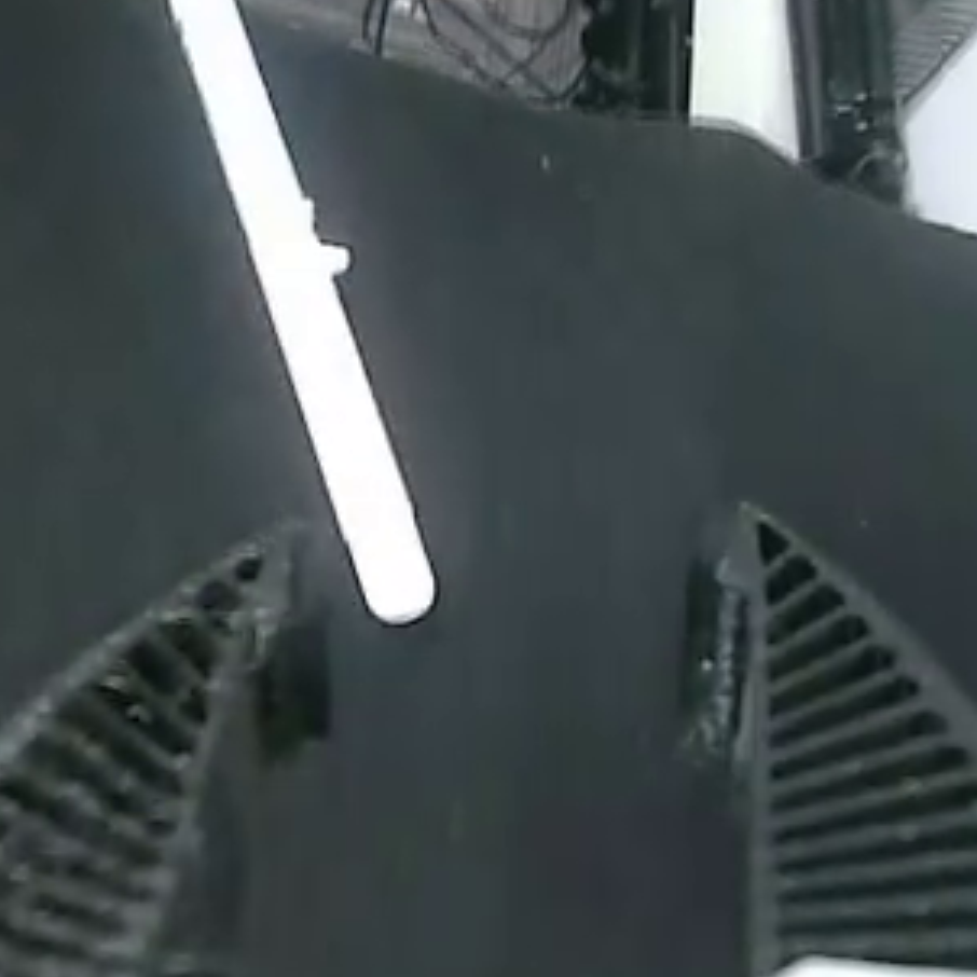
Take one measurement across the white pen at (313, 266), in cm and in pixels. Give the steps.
True span: about 1.7 cm
Edge pixels: (260, 283), (349, 255)
Apparent span = sqrt((349 - 260)^2 + (283 - 255)^2) = 93 px
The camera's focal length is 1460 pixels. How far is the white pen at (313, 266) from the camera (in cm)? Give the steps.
Distance from the camera = focal length * true span / apparent span = 1460 * 1.7 / 93 = 26.7 cm
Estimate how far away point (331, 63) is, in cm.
27.9
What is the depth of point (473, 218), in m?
0.27
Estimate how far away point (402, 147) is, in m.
0.28
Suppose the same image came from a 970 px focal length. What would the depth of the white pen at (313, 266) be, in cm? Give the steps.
Distance from the camera = focal length * true span / apparent span = 970 * 1.7 / 93 = 17.7 cm
